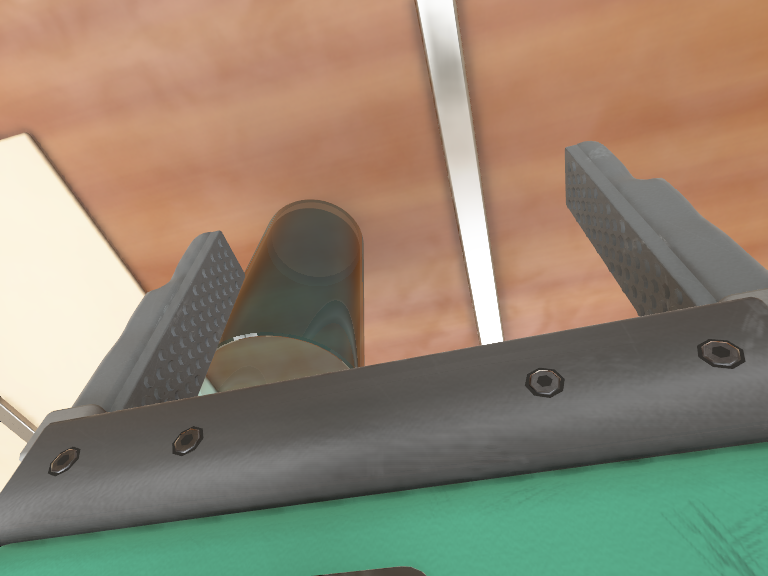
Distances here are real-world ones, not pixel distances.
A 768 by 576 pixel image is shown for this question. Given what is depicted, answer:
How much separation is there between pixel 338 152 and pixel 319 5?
0.07 m

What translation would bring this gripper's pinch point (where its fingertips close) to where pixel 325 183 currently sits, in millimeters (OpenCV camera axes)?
(-35, -36, 112)

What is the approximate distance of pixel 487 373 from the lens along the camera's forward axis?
6.2 cm

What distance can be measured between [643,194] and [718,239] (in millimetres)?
21

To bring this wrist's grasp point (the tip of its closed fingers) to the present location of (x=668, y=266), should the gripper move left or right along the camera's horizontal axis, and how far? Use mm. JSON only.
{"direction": "right", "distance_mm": 52}

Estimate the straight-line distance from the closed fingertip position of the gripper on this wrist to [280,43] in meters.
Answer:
0.13

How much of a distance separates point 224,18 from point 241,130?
5.2 cm

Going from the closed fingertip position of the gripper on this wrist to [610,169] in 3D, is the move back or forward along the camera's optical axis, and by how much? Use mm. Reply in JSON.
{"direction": "back", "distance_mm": 32}

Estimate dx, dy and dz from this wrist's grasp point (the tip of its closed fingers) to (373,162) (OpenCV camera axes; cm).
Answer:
(-0.8, -4.6, 10.4)

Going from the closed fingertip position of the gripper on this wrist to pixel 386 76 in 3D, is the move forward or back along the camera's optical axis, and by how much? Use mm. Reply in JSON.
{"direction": "forward", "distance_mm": 77}

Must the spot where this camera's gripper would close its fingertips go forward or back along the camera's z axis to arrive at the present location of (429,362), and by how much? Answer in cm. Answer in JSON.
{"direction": "back", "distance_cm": 8.5}

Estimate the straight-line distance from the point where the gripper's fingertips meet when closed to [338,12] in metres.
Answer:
0.12

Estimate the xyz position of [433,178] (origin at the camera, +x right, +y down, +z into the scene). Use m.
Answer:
(0.028, -0.062, 0.261)

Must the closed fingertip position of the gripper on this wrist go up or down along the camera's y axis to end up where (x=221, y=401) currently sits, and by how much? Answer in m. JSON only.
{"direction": "down", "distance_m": 0.041}

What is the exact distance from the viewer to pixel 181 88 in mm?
232

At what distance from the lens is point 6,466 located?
1.424ft

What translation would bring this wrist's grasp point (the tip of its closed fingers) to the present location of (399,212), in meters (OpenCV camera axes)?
(0.007, -0.022, 0.123)

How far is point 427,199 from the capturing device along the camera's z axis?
26.9 cm

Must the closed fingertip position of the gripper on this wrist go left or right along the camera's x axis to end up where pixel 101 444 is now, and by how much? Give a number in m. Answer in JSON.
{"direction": "left", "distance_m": 0.045}

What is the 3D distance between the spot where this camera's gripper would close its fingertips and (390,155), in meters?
0.11
